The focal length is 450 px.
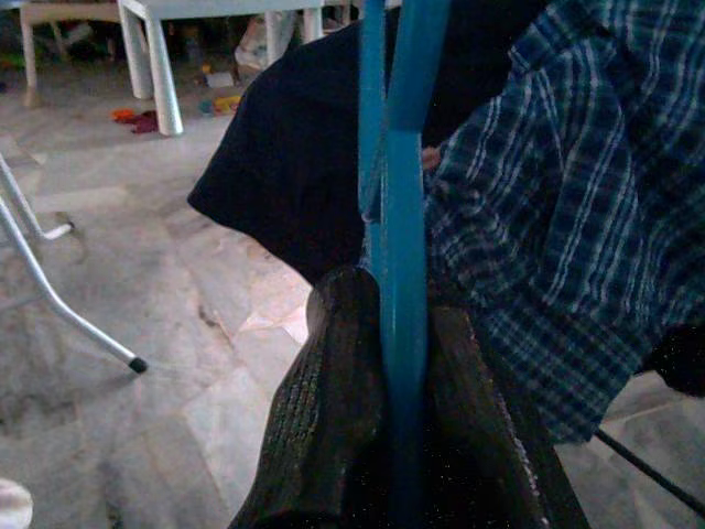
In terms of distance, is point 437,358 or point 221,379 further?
point 221,379

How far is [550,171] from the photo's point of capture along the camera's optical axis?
0.22 meters

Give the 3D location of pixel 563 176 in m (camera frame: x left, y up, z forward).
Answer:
(-0.103, 0.040, 0.220)

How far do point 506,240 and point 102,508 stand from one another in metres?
0.77

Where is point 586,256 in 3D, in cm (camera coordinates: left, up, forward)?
(-11.6, 0.1, 22.2)

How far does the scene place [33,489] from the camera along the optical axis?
70.5cm

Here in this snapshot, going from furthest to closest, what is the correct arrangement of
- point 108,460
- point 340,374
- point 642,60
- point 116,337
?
point 116,337 → point 108,460 → point 642,60 → point 340,374

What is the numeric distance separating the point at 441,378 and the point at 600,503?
85.6 cm

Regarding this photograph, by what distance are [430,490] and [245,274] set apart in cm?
106.8

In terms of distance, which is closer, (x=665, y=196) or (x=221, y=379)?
(x=665, y=196)

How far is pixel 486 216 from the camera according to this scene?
0.22 m

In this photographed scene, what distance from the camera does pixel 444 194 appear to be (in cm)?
22.4

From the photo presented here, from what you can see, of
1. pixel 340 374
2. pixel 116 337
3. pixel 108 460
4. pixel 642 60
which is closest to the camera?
pixel 340 374

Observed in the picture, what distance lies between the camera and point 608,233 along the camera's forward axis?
219mm

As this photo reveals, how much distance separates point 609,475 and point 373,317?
888mm

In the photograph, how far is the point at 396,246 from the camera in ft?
0.23

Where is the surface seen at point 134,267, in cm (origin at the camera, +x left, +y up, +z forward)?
(53.8, -2.1, 109.3)

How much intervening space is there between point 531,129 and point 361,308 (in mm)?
182

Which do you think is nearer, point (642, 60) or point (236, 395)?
point (642, 60)

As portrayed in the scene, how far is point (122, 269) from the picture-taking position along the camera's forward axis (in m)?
1.08

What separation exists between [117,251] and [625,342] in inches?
45.64

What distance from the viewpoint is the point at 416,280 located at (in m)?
0.07

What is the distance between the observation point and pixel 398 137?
0.241ft
